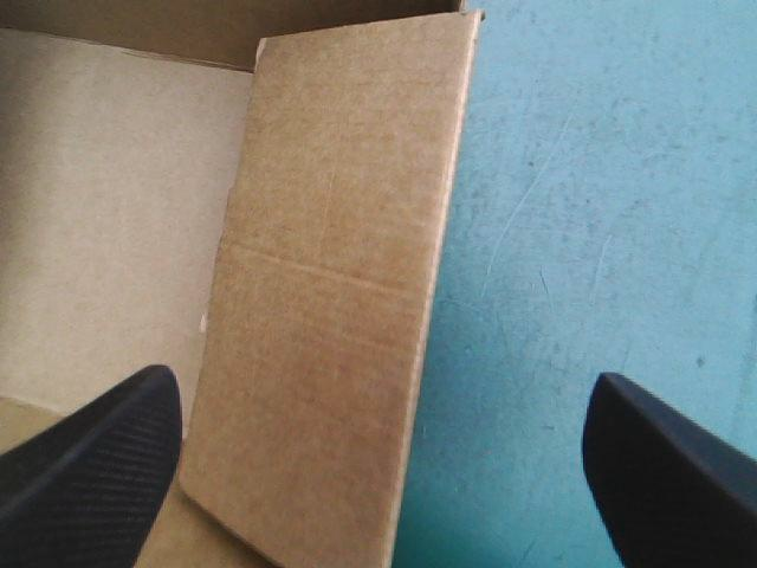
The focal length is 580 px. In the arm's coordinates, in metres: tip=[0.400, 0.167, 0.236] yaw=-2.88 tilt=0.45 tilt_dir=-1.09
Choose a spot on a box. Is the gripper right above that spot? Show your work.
Box: at (130, 144)
Spot straight below the gripper: (412, 351)
Error right in the picture ≈ -0.141 m
Error up in the picture ≈ 0.099 m
Picture right, in the arm's axes = (cos(yaw), sin(yaw)) = (cos(-2.88), sin(-2.88)) = (-0.966, -0.259)
Picture up, in the arm's axes = (-sin(yaw), cos(yaw)) = (0.259, -0.966)
Move = error right * picture right + error up * picture up = -0.141 * (-0.966, -0.259) + 0.099 * (0.259, -0.966) = (0.162, -0.059) m
Target = tip + move = (0.400, 0.167) + (0.162, -0.059) = (0.562, 0.108) m
Distance to move = sqrt(0.162^2 + (-0.059)^2) = 0.172 m
Lined up (within 0.02 m)? 0.172 >= 0.02, so no
